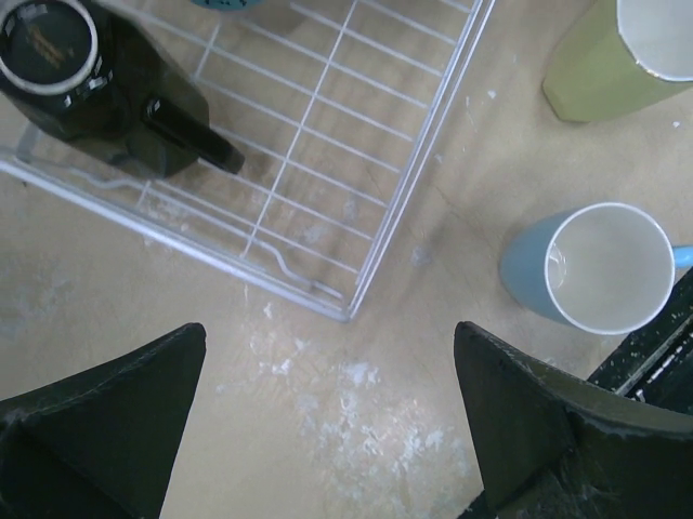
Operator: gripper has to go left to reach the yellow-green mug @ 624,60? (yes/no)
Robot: No
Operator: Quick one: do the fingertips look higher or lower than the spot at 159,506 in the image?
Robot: Higher
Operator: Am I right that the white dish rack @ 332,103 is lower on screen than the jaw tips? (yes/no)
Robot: No
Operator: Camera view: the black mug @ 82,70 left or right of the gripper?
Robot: left
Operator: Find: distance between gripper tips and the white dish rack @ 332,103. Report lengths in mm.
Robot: 255
